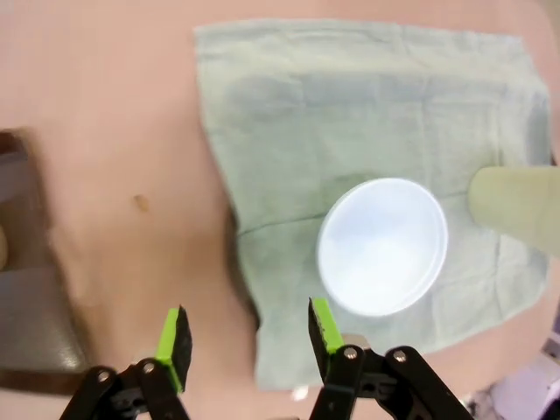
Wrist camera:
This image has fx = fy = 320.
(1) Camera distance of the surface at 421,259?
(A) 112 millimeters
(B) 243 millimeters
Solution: (B) 243 millimeters
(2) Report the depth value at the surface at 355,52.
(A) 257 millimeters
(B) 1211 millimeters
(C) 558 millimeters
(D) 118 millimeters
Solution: (A) 257 millimeters
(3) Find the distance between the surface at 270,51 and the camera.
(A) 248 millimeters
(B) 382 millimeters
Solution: (A) 248 millimeters
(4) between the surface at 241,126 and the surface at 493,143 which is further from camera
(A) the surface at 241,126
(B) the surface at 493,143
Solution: (B) the surface at 493,143
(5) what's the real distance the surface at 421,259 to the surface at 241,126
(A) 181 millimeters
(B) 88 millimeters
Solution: (A) 181 millimeters
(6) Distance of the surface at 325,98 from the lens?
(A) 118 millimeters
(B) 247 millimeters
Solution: (B) 247 millimeters
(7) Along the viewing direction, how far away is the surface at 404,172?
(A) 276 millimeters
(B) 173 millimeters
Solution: (A) 276 millimeters
